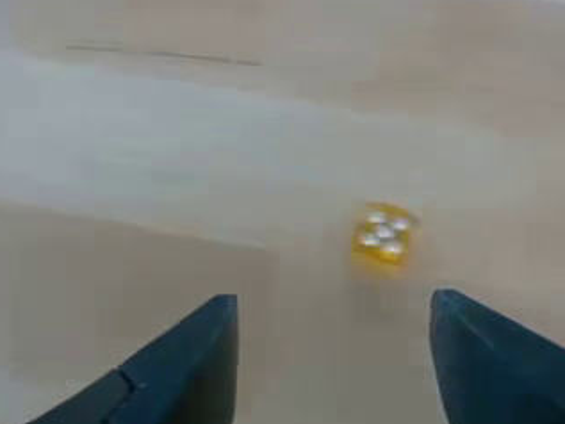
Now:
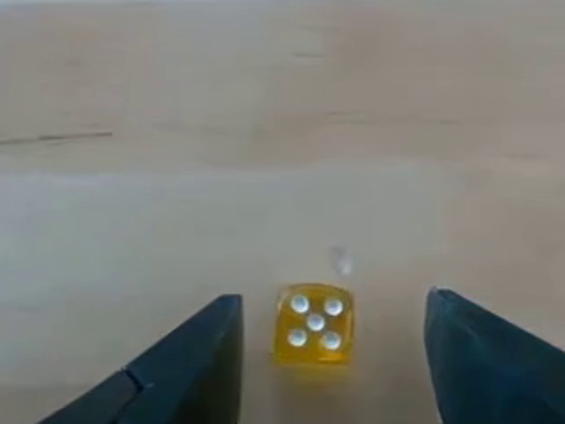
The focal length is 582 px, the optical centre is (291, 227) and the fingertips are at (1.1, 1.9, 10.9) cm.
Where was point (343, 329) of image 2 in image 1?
[405, 240]
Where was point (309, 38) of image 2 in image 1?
[431, 16]
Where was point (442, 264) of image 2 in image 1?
[478, 219]
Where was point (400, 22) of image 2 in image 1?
[507, 15]
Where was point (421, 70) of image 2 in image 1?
[513, 59]
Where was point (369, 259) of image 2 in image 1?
[430, 198]
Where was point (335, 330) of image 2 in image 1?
[399, 240]
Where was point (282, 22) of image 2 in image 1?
out of view
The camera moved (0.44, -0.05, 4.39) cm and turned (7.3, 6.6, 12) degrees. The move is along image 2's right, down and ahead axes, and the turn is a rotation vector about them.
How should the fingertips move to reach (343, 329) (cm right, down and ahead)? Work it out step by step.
Same point in image 1: (405, 240)
Lens distortion: small
Without the rotation = (405, 240) rotated by (-7.3, -6.6, -12) degrees = (346, 297)
Shift in y = 297 - 329 = -32 px
Pixels from centre = 297 - 227 = 70 px
Depth = (focal length · move down - pixels from centre · move ahead) / shift = (582 · (-0.05) - 70 · 4.39) / (-32) = (-29.1 - 307.3) / (-32) = -336.4 / (-32) = 10.5 cm
Right of the camera = (x - centre x) · depth / focal length = (343 - 291) · 10.5 / 582 = 0.9 cm
Down from the camera = (y - centre y) · depth / focal length = (329 - 227) · 10.5 / 582 = 1.8 cm
From the fingertips = (right, down, depth) - fingertips = (0.9, 1.8, 10.5) - (1.1, 1.9, 10.9) = (-0.2, -0.1, -0.4) cm
Between the fingers? yes
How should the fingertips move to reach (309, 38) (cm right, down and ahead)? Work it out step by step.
Same point in image 1: (431, 16)
Lens distortion: small
Without the rotation = (431, 16) rotated by (-7.3, -6.6, -12) degrees = (322, 83)
Shift in y = 83 - 38 = 45 px
Pixels from centre = 83 - 227 = -144 px
Depth = (focal length · move down - pixels from centre · move ahead) / shift = (582 · (-0.05) - (-144) · 4.39) / 45 = (-29.1 - (-632.16)) / 45 = 603.06 / 45 = 13.4 cm
Right of the camera = (x - centre x) · depth / focal length = (309 - 291) · 13.4 / 582 = 0.4 cm
Down from the camera = (y - centre y) · depth / focal length = (38 - 227) · 13.4 / 582 = -4.4 cm
From the fingertips = (right, down, depth) - fingertips = (0.4, -4.4, 13.4) - (1.1, 1.9, 10.9) = (-0.7, -6.3, 2.5) cm
Between the fingers? no
